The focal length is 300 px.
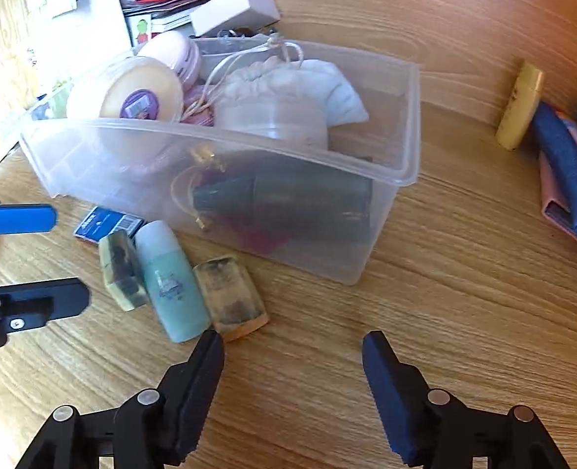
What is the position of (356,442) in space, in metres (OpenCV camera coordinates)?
(0.027, 0.082, 0.098)

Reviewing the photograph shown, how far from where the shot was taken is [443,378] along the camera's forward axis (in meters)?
0.115

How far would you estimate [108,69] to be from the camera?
0.137 meters

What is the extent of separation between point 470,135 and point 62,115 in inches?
14.91

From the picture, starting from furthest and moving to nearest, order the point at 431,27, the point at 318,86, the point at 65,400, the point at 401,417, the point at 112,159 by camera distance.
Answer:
the point at 431,27
the point at 318,86
the point at 112,159
the point at 65,400
the point at 401,417

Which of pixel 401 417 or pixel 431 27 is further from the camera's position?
pixel 431 27

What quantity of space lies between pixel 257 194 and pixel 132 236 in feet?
0.306

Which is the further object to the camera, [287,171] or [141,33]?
[141,33]

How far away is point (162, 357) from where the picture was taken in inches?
4.81

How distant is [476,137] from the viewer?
0.264m

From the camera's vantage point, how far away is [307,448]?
0.320 ft

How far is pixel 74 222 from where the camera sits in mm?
180

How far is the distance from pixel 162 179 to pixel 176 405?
0.104 meters

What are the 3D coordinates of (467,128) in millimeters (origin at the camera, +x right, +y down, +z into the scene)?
(191, -119, 274)

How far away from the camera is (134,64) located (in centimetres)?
13.6

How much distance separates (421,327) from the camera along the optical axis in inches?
5.20

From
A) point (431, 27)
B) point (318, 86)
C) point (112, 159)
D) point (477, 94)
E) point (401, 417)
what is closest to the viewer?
point (401, 417)

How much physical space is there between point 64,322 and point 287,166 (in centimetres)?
14.5

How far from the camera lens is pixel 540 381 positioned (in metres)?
0.106

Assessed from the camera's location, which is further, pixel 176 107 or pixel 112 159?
pixel 176 107

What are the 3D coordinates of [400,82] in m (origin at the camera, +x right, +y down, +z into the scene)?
(0.083, -0.117, 0.199)

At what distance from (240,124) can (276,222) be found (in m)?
0.067

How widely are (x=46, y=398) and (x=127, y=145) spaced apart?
0.438ft
